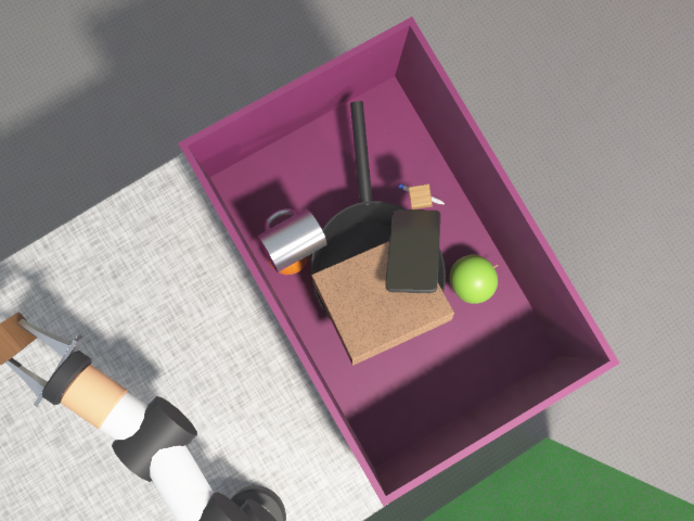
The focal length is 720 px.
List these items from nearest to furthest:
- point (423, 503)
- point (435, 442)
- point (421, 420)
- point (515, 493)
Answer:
point (435, 442) → point (421, 420) → point (515, 493) → point (423, 503)

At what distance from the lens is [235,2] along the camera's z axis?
2.096 metres

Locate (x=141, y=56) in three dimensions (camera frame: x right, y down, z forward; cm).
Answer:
(-59.0, -58.4, 206.9)

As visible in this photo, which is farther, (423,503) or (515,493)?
(423,503)

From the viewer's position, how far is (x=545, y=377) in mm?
1172

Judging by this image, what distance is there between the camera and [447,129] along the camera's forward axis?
3.888ft

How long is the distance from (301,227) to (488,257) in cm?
36.7

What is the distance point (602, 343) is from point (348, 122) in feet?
1.887

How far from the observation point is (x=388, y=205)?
122.0 centimetres

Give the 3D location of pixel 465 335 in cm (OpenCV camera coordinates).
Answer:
(20.8, 13.2, 126.1)

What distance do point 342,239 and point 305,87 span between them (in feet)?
0.876

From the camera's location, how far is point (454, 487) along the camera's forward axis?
1.983 m

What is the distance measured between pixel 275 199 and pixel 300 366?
0.971 feet

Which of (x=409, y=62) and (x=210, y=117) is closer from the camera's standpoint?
(x=409, y=62)

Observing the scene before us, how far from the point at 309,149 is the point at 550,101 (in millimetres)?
1086

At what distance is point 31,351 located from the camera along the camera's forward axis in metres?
1.233

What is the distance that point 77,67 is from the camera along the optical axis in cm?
205.9

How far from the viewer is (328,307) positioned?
3.600 feet

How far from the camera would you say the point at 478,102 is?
2095mm

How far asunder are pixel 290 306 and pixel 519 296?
405mm

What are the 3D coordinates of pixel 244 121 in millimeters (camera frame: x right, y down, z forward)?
(-155, -211, 1089)

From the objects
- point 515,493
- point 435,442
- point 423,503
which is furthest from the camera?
point 423,503

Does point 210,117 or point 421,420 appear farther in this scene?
point 210,117
